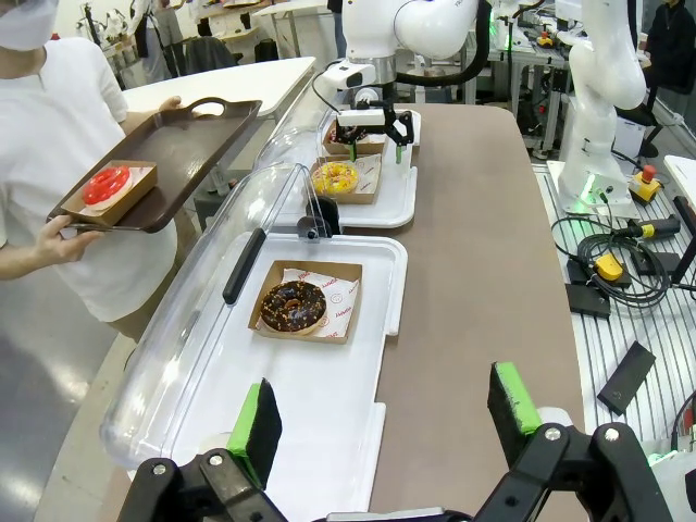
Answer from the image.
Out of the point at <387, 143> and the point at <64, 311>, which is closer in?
That's the point at <387, 143>.
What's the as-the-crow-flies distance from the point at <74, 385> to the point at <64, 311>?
approx 56.4 centimeters
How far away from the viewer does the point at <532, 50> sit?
Close to 191.3 centimeters.
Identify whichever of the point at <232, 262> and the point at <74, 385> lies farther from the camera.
I think the point at <74, 385>.
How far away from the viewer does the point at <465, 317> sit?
Around 53.9 centimeters.
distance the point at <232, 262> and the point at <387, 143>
~56.7 centimeters
